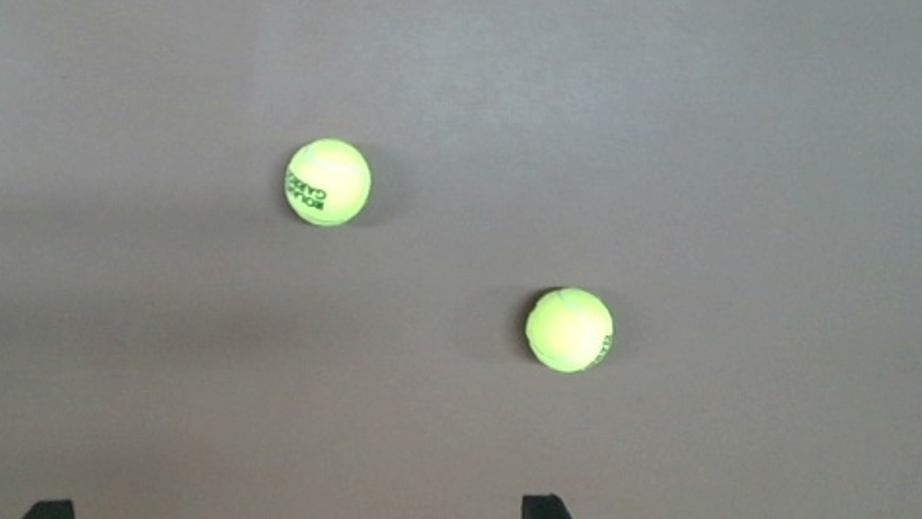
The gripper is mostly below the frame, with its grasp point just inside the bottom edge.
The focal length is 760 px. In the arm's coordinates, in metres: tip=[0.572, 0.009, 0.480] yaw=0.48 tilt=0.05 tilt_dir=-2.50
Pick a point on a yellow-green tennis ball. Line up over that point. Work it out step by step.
Yellow-green tennis ball: pixel (330, 174)
Going straight down, the gripper lands at: (358, 234)
Error right in the image ≈ -0.019 m
Error up in the image ≈ 0.054 m
Image right, in the arm's axes = (cos(yaw), sin(yaw)) = (cos(0.48), sin(0.48)) = (0.887, 0.462)
Image up, in the arm's axes = (-sin(yaw), cos(yaw)) = (-0.462, 0.887)
Move = error right · image right + error up · image up = -0.019 · (0.887, 0.462) + 0.054 · (-0.462, 0.887) = (-0.042, 0.039) m
Goal = tip + move = (0.572, 0.009) + (-0.042, 0.039) = (0.530, 0.048) m
Distance to move = √((-0.042)² + 0.039²) = 0.057 m
Lined up before moving (within 0.02 m)? 0.057 ≥ 0.02, so no
